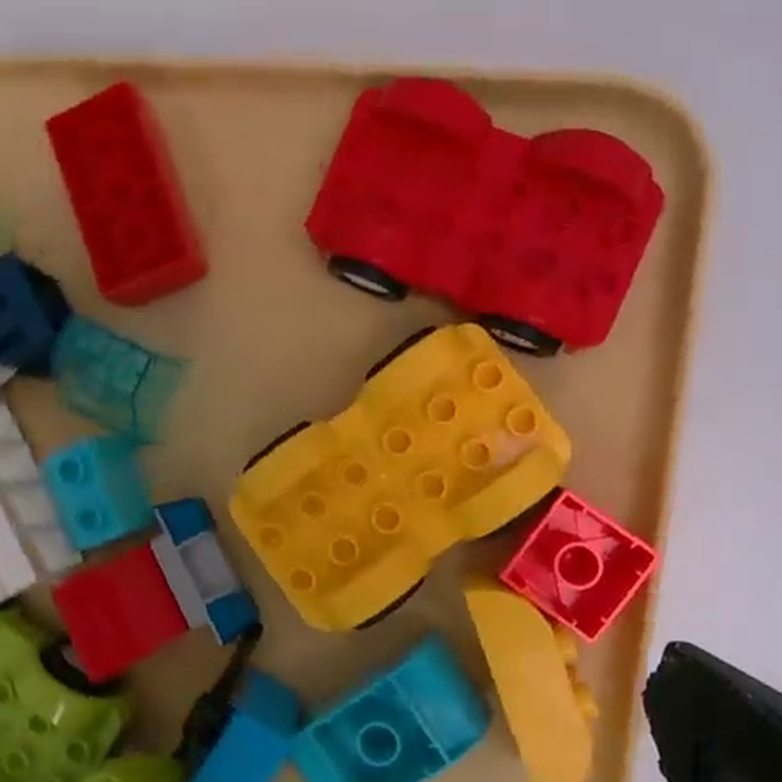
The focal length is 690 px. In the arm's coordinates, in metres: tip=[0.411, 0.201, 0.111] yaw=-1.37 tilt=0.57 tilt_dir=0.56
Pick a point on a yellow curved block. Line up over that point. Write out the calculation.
Yellow curved block: pixel (548, 706)
Spot straight below the gripper: (394, 577)
Offset right in the picture ≈ 0.041 m
Offset up in the picture ≈ -0.034 m
Picture right, in the arm's axes = (cos(yaw), sin(yaw)) = (cos(-1.37), sin(-1.37)) = (0.199, -0.980)
Picture up, in the arm's axes = (-sin(yaw), cos(yaw)) = (0.980, 0.199)
Move = offset right × picture right + offset up × picture up = 0.041 × (0.199, -0.980) + (-0.034) × (0.980, 0.199) = (-0.025, -0.047) m
New position = tip + move = (0.411, 0.201) + (-0.025, -0.047) = (0.386, 0.154) m
Length of the move = √((-0.025)² + (-0.047)²) = 0.053 m
Lined up already (within 0.02 m)? 0.053 ≥ 0.02, so no
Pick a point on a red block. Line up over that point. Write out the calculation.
Red block: pixel (112, 154)
Spot straight below the gripper: (394, 577)
Offset right in the picture ≈ -0.088 m
Offset up in the picture ≈ 0.134 m
Picture right, in the arm's axes = (cos(yaw), sin(yaw)) = (cos(-1.37), sin(-1.37)) = (0.199, -0.980)
Picture up, in the arm's axes = (-sin(yaw), cos(yaw)) = (0.980, 0.199)
Move = offset right × picture right + offset up × picture up = -0.088 × (0.199, -0.980) + 0.134 × (0.980, 0.199) = (0.114, 0.113) m
New position = tip + move = (0.411, 0.201) + (0.114, 0.113) = (0.525, 0.314) m
Length of the move = √(0.114² + 0.113²) = 0.161 m
Lined up already (within 0.02 m)? 0.161 ≥ 0.02, so no
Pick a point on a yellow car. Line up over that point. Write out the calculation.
Yellow car: pixel (445, 449)
Spot straight below the gripper: (394, 577)
Offset right in the picture ≈ 0.015 m
Offset up in the picture ≈ 0.037 m
Picture right, in the arm's axes = (cos(yaw), sin(yaw)) = (cos(-1.37), sin(-1.37)) = (0.199, -0.980)
Picture up, in the arm's axes = (-sin(yaw), cos(yaw)) = (0.980, 0.199)
Move = offset right × picture right + offset up × picture up = 0.015 × (0.199, -0.980) + 0.037 × (0.980, 0.199) = (0.039, -0.007) m
New position = tip + move = (0.411, 0.201) + (0.039, -0.007) = (0.450, 0.194) m
Length of the move = √(0.039² + (-0.007)²) = 0.040 m
Lined up already (within 0.02 m)? 0.040 ≥ 0.02, so no
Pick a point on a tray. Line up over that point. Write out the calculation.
Tray: pixel (253, 131)
Spot straight below the gripper: (394, 577)
Offset right in the picture ≈ -0.047 m
Offset up in the picture ≈ 0.148 m
Picture right, in the arm's axes = (cos(yaw), sin(yaw)) = (cos(-1.37), sin(-1.37)) = (0.199, -0.980)
Picture up, in the arm's axes = (-sin(yaw), cos(yaw)) = (0.980, 0.199)
Move = offset right × picture right + offset up × picture up = -0.047 × (0.199, -0.980) + 0.148 × (0.980, 0.199) = (0.136, 0.076) m
New position = tip + move = (0.411, 0.201) + (0.136, 0.076) = (0.547, 0.277) m
Length of the move = √(0.136² + 0.076²) = 0.156 m
Lined up already (within 0.02 m)? 0.156 ≥ 0.02, so no
